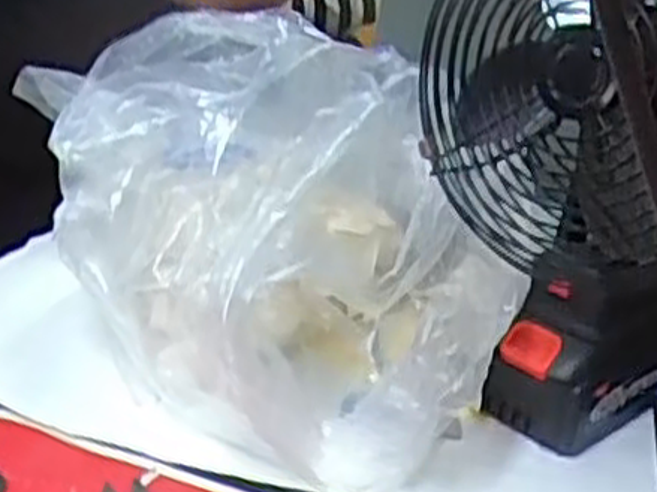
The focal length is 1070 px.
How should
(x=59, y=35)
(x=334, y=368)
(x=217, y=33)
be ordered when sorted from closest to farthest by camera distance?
(x=334, y=368) → (x=217, y=33) → (x=59, y=35)

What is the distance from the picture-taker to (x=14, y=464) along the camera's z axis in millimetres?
531

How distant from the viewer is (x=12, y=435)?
550mm

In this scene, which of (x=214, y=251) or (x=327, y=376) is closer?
(x=214, y=251)

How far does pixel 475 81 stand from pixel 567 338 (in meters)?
0.15

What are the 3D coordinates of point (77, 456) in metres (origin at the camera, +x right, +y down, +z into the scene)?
(-0.126, 0.105, 0.542)

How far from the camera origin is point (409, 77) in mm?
647

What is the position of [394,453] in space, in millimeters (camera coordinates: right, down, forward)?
(32, 101, 522)

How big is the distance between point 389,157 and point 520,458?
0.20 metres

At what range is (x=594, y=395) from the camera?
0.58 meters

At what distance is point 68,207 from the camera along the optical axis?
58.5cm

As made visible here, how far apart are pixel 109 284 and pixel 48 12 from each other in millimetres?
419

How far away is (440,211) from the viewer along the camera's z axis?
589 mm

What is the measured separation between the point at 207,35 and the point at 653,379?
408mm

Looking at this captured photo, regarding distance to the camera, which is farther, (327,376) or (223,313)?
(327,376)

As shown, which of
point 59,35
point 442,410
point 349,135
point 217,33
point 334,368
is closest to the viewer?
point 442,410

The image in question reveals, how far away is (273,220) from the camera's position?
1.721ft

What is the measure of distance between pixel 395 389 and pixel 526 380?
0.10m

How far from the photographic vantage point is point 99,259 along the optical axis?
0.62 meters

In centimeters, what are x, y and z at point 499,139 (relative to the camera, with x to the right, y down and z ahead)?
(9.0, -5.6, 56.4)

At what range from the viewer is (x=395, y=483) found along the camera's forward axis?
532 millimetres

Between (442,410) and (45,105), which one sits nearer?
(442,410)

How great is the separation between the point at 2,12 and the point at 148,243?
459mm
